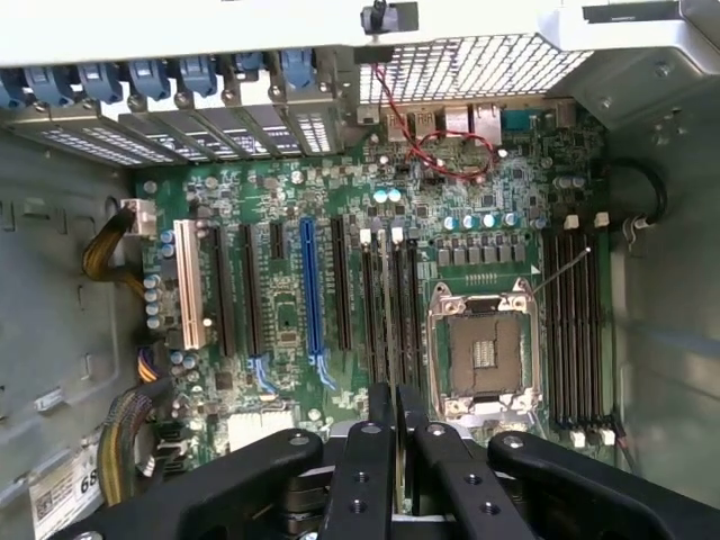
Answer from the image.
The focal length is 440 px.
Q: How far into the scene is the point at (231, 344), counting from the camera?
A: The distance between the camera and the point at (231, 344) comes out to 29.9 centimeters.
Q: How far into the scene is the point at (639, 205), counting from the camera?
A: The distance between the camera and the point at (639, 205) comes out to 27.3 centimeters.
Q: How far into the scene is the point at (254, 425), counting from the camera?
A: The distance between the camera and the point at (254, 425) comes out to 30.5 centimeters.
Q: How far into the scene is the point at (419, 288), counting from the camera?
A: The distance between the camera and the point at (419, 288) comes out to 30.6 centimeters.
